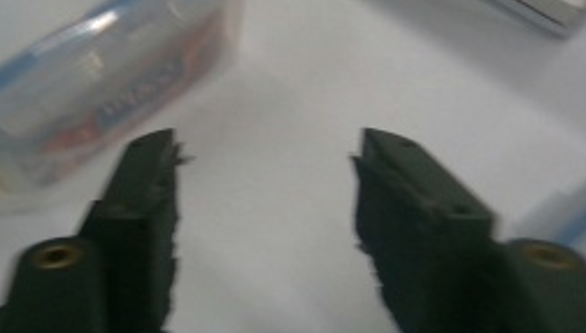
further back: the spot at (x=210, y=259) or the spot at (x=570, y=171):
the spot at (x=570, y=171)
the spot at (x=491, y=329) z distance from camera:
76 mm
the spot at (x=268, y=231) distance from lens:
172 mm
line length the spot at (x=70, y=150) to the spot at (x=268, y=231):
74 mm
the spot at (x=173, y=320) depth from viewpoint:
154 mm
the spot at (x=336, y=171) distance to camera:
186 mm
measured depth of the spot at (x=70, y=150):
168 mm
